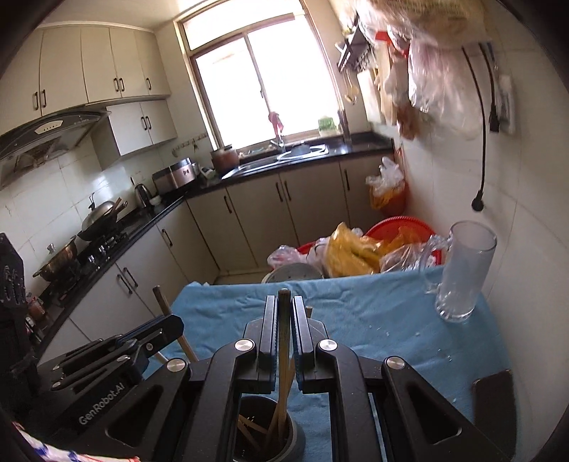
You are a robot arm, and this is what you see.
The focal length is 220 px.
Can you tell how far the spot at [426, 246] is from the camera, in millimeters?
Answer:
275 mm
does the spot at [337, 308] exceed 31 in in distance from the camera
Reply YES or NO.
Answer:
NO
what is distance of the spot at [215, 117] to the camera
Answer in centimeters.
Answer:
169.4 cm
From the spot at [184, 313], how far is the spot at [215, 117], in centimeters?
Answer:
185.4 cm
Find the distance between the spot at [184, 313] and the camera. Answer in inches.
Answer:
18.6 in
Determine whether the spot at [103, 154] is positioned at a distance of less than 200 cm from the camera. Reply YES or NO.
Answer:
YES
